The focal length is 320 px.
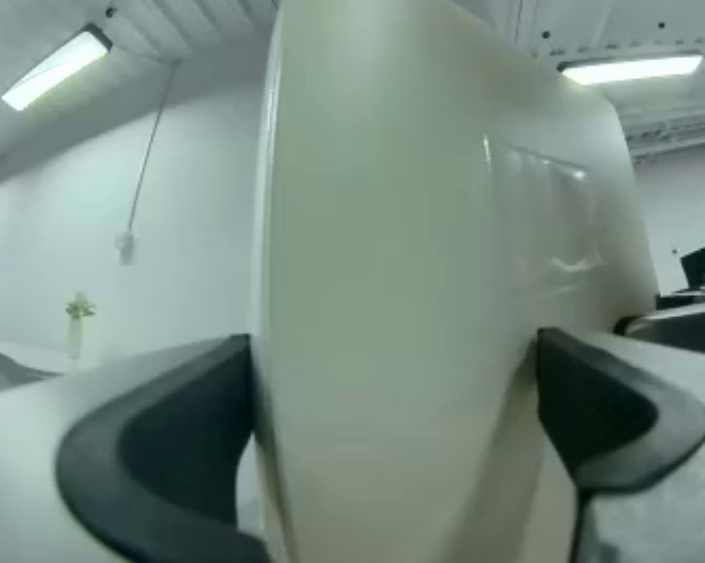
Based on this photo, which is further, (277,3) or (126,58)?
(126,58)

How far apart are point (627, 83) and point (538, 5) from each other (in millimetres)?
1604

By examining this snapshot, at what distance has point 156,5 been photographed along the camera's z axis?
4.412ft

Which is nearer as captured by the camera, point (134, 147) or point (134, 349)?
point (134, 349)

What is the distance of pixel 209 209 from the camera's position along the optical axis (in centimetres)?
145.1

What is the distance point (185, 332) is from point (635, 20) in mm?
3517

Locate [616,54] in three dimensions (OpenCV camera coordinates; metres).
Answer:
(2.201, -1.765, 1.643)

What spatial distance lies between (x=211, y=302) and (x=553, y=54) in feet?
9.294

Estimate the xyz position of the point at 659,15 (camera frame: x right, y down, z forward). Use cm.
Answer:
(232.0, -184.8, 117.3)

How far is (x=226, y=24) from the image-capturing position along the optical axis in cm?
154.3

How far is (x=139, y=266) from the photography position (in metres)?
1.538

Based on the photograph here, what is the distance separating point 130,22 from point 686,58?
381.2cm

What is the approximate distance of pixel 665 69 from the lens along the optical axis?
1.237m

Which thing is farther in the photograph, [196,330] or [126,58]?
[126,58]

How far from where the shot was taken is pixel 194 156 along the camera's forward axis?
5.074ft

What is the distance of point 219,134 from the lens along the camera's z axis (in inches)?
59.81

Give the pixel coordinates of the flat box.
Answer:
(406,345)

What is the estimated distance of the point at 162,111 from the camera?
1.716 meters
